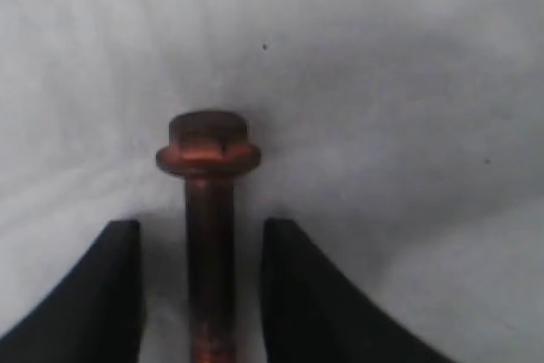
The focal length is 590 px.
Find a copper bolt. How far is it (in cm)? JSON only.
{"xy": [210, 151], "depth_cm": 10.6}
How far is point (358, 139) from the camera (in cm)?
12.5
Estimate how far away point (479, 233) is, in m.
0.127
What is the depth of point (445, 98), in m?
0.124
